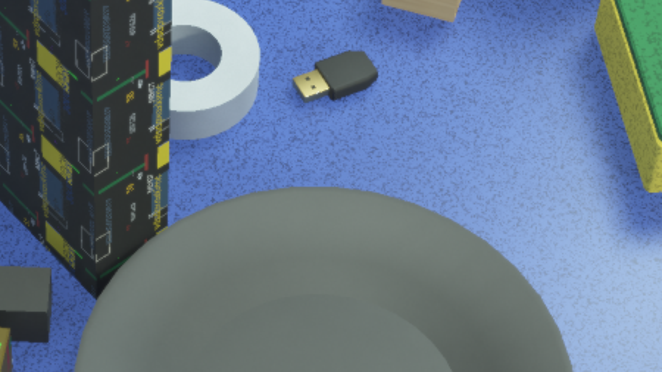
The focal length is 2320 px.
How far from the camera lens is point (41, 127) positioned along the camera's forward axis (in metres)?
0.872

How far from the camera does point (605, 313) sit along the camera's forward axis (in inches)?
36.81

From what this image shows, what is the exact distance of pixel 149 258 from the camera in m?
0.911

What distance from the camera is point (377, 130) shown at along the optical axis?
3.234 ft

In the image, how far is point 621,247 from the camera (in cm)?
95.6

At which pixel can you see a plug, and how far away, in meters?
(337, 77), 0.992 meters
